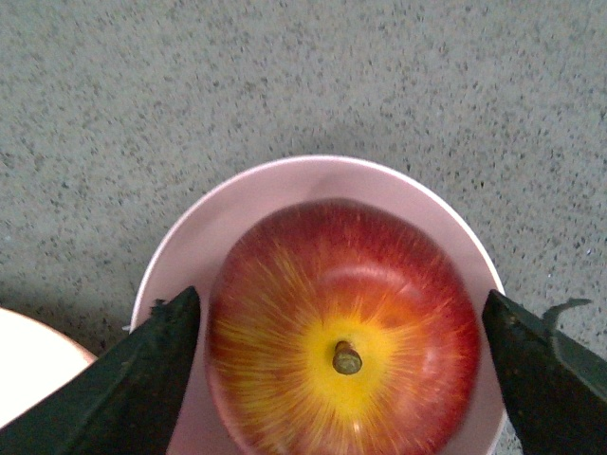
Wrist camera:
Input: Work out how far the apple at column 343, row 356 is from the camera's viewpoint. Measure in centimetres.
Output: around 8.3 centimetres
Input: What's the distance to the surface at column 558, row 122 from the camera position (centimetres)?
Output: around 19.0 centimetres
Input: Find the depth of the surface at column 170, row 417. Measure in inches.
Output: around 3.2 inches
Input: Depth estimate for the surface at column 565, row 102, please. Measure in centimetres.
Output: around 19.3 centimetres
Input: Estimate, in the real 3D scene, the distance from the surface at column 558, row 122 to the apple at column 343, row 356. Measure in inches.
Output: around 7.1 inches
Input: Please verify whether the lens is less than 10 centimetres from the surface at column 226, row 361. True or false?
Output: true
